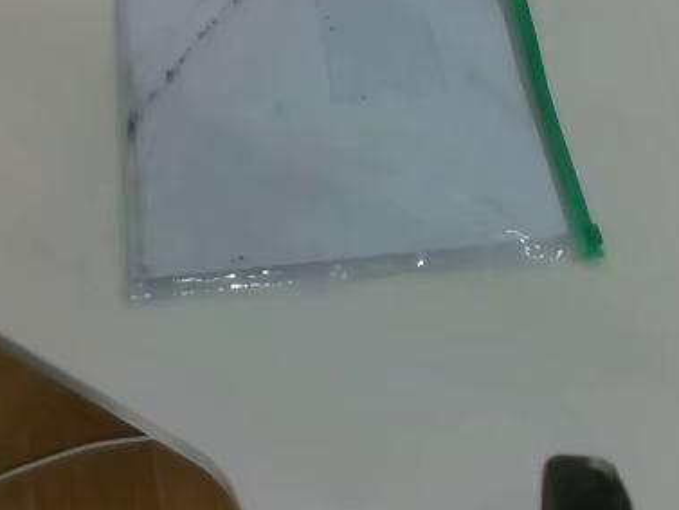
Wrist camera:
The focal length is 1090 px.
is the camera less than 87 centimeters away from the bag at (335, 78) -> Yes
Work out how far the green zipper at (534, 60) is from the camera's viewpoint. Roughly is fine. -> 62 centimeters
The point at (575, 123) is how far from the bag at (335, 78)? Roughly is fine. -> 13 centimeters
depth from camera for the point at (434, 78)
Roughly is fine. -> 61 centimeters
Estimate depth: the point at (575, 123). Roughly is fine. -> 60 centimeters
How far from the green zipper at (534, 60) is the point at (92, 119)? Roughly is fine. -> 25 centimeters
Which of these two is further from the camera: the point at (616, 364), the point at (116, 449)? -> The point at (116, 449)
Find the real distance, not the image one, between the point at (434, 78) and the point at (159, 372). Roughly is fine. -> 23 centimeters
